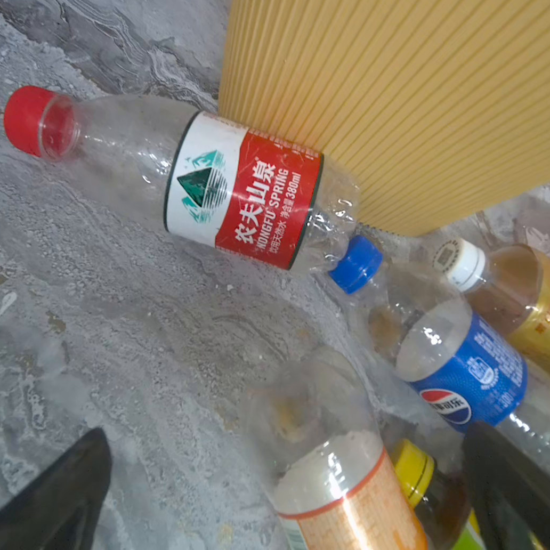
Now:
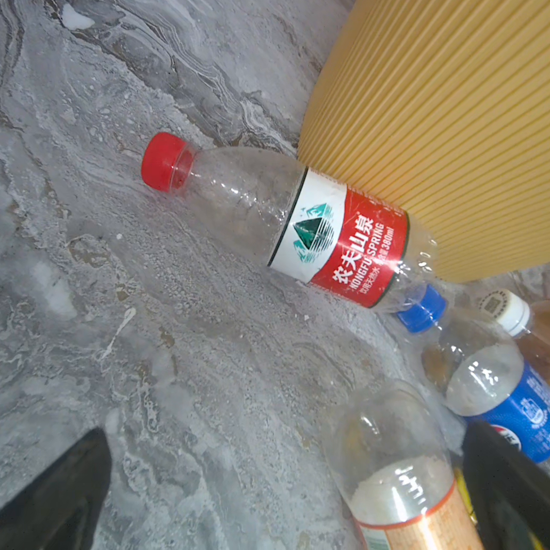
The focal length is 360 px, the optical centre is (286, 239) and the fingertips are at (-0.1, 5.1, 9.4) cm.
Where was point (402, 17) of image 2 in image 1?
out of view
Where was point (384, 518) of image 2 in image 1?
[301, 505]
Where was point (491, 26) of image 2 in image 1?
out of view
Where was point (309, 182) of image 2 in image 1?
[197, 127]
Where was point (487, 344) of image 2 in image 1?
[439, 300]
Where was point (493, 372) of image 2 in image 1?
[434, 331]
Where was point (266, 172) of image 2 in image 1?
[144, 121]
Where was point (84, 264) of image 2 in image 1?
out of view
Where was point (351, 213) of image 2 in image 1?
[248, 159]
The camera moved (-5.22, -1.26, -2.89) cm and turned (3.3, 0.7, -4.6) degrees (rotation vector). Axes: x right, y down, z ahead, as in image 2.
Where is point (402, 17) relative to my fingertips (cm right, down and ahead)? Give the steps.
Match in image 1: out of view, so can't triangulate
Estimated depth ≈ 16.3 cm
Right of the camera ≈ 5.3 cm
Down from the camera ≈ -9.4 cm
Offset = (right, down, depth) − fingertips = (5.3, -9.4, 16.3) − (-0.1, 5.1, 9.4) = (5.4, -14.5, 6.9) cm
Would the fingertips close on that exact spot? no
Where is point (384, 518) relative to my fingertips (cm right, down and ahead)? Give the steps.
Match in image 1: (301, 505)
Lens distortion: small
Without the rotation = (301, 505) rotated by (-3.3, -0.7, 4.6) degrees = (274, 539)
Parallax in x = 274 − 384 = -110 px
Pixels from centre = 274 − 286 = -12 px
Depth = (focal length × move right − pixels from centre × move ahead) / parallax = (360 × (-5.22) − (-12) × (-2.89)) / (-110) = (-1879.2 − 34.68) / (-110) = -1913.88 / (-110) = 17.4 cm
Right of the camera ≈ 4.8 cm
Down from the camera ≈ 12.6 cm
Offset = (right, down, depth) − fingertips = (4.8, 12.6, 17.4) − (-0.1, 5.1, 9.4) = (4.9, 7.5, 8.0) cm
Would the fingertips close on that exact spot? no
